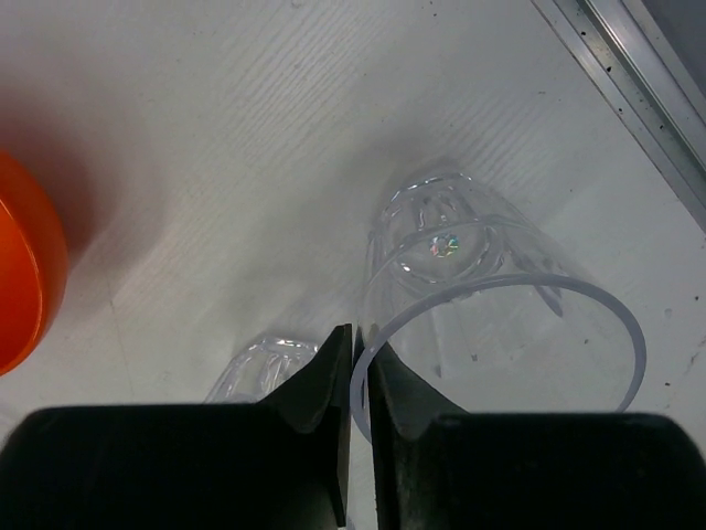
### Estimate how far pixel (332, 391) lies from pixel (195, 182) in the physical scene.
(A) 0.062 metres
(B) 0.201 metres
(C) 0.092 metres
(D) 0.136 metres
D

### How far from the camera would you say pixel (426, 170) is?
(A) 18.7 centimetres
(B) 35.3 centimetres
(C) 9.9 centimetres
A

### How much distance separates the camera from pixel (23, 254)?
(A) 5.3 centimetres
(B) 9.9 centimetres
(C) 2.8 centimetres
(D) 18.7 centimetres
D

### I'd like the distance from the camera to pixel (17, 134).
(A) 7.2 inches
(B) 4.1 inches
A

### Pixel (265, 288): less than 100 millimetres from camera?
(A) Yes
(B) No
B

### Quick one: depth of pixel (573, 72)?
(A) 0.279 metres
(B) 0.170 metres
B

